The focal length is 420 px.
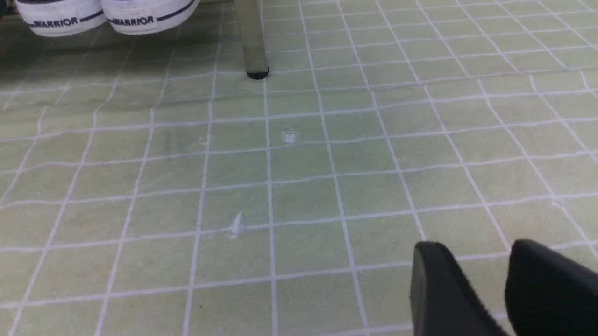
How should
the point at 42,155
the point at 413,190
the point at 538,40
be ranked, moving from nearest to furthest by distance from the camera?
1. the point at 413,190
2. the point at 42,155
3. the point at 538,40

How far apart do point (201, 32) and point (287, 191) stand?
10.68 inches

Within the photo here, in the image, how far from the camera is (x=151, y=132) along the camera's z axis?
1.162 feet

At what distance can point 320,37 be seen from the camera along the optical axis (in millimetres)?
462

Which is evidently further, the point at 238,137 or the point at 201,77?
the point at 201,77

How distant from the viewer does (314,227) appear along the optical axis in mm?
279

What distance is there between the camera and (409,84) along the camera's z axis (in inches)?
15.45

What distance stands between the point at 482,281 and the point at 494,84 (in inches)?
8.46

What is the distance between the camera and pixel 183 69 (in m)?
0.427

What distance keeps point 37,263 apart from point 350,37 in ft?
1.166

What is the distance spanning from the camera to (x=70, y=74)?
429mm

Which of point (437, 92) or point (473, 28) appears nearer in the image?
point (437, 92)

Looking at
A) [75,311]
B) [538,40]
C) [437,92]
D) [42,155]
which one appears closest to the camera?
[75,311]

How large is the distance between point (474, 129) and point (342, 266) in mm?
170

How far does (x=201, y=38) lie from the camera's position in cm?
47.2

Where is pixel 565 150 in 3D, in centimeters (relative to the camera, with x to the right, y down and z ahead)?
(19.5, -1.9, 32.2)

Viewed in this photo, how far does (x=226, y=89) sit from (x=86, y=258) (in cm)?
19.6

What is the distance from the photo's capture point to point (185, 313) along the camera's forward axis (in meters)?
0.238

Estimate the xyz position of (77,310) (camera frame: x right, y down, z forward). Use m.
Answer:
(-0.130, 0.076, 0.241)

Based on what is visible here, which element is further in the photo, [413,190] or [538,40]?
[538,40]

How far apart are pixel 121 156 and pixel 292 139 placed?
0.134 m

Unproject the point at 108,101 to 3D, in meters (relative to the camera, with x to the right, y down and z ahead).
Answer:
(-0.183, -0.068, 0.390)

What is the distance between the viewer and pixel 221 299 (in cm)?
24.4
